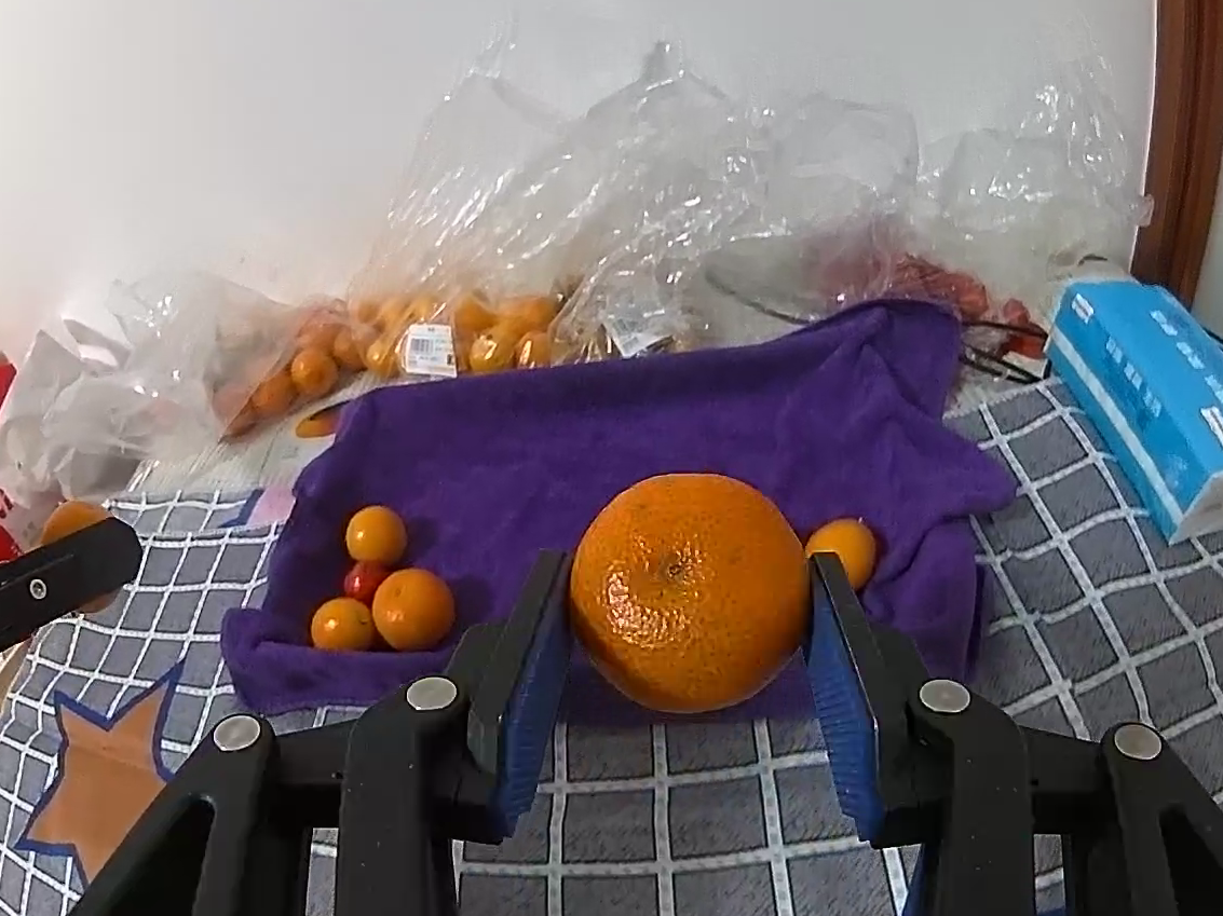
If a visual-servo error is the blue tissue pack's pixel position minus the orange at (x=690, y=569)'s, does the x part of that error point right or left? Answer in JSON.
Answer:
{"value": "right"}
Which way would a fan aimed from the orange at (x=690, y=569) at the blue tissue pack push the air, right or left as seen by the camera? Answer in JSON.
Answer:
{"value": "right"}
